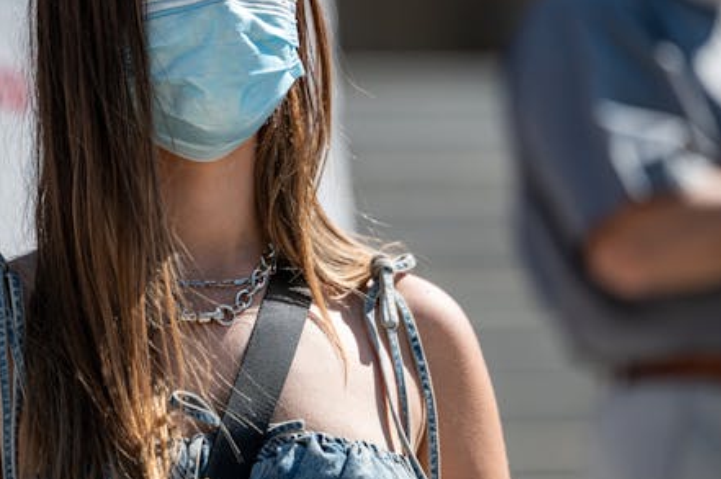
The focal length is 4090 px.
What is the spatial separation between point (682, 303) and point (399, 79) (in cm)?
1333

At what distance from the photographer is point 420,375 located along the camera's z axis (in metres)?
4.48

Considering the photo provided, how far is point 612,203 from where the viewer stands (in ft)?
25.9

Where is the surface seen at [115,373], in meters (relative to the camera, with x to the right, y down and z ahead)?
(-0.25, 0.14, 4.17)

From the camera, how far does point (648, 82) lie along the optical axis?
8000 mm

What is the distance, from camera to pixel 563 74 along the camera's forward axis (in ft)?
26.9

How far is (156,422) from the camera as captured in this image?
4.15m

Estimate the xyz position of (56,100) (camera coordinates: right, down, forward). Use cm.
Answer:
(-33, -15, 439)

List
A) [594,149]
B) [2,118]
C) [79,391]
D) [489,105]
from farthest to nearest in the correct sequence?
1. [489,105]
2. [594,149]
3. [2,118]
4. [79,391]

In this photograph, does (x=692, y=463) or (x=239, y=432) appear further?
(x=692, y=463)

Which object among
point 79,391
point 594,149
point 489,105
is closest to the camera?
point 79,391

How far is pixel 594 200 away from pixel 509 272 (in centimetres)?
858

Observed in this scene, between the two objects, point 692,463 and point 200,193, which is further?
point 692,463

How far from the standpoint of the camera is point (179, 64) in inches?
171

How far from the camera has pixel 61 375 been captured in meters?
4.17

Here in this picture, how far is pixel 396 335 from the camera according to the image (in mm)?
4492

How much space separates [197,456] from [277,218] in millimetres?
524

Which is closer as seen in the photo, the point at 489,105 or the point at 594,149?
the point at 594,149

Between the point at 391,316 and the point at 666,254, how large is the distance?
338 centimetres

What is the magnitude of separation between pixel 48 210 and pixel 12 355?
26 cm

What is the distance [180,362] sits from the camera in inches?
168

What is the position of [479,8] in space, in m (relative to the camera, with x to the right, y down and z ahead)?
(0.78, -1.51, 26.76)

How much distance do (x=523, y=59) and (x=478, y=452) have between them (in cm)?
399
